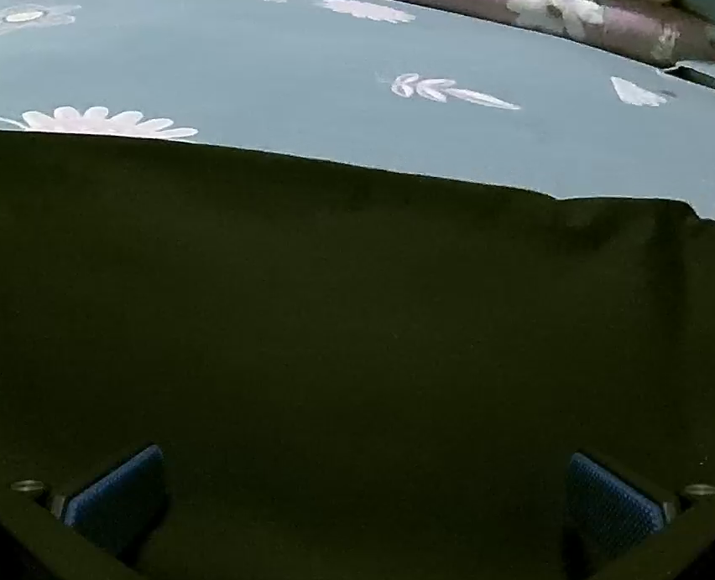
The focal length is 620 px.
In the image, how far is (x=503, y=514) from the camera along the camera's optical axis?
162 mm

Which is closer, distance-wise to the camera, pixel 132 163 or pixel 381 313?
pixel 381 313

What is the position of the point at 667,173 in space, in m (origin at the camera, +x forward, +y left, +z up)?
(0.439, -0.239, 0.091)

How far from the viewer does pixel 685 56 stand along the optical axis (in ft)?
2.99

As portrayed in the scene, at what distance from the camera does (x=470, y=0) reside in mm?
980

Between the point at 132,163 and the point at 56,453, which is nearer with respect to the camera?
the point at 56,453

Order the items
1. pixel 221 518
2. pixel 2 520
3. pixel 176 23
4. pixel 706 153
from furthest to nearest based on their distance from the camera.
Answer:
1. pixel 176 23
2. pixel 706 153
3. pixel 221 518
4. pixel 2 520

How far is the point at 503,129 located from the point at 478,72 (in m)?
0.18

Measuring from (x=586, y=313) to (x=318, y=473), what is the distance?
13.4 cm

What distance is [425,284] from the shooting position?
0.25 meters

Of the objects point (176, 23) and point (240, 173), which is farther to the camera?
point (176, 23)

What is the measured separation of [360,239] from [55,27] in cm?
55.8

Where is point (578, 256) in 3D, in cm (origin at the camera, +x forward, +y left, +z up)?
(27.6, -10.1, 1.6)

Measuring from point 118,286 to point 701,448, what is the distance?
0.22 metres

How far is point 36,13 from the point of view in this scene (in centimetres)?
67.5

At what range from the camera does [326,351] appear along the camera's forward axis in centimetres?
20.9

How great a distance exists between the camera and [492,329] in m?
0.23

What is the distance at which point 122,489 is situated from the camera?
0.11m

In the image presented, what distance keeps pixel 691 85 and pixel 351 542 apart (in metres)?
0.92

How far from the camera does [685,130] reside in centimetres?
56.6

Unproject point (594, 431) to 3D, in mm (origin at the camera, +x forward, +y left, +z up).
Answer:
(191, -77, -46)

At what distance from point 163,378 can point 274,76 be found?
0.37 metres

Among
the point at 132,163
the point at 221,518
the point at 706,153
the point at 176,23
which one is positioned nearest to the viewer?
the point at 221,518
